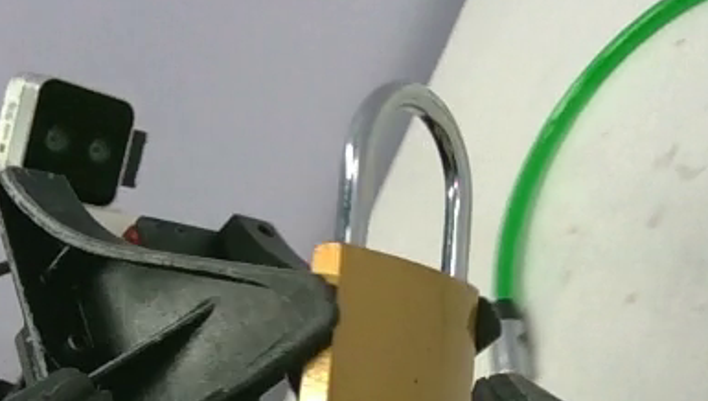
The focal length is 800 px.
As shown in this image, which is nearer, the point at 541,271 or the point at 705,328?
the point at 705,328

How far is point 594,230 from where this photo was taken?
0.502 metres

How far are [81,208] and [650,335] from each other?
0.315m

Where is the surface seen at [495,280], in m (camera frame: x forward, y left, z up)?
(0.539, -0.094, -0.055)

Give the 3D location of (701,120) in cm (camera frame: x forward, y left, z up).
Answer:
(47.0, -19.5, 4.4)

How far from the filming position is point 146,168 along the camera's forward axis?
0.742 metres

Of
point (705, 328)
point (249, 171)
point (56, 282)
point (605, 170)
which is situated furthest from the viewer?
point (249, 171)

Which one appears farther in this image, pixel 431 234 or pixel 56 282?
pixel 431 234

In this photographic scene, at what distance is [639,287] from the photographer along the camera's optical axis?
1.476 ft

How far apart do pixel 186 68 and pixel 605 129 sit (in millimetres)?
388

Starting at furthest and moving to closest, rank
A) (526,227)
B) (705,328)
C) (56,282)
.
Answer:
1. (526,227)
2. (705,328)
3. (56,282)

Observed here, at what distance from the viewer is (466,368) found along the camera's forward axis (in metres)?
0.219

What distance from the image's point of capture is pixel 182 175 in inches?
29.73

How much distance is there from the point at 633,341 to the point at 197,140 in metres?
0.458

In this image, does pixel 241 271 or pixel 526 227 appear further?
pixel 526 227

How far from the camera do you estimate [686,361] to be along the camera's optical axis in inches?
15.79

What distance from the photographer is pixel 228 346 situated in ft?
0.611

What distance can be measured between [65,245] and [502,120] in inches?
18.90

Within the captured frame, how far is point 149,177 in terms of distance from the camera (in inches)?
29.26

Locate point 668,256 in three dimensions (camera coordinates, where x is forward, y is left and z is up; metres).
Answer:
(0.443, -0.170, -0.032)

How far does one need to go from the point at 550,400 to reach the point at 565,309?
0.384 meters

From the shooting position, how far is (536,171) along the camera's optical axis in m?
0.573

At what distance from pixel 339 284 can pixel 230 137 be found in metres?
0.607
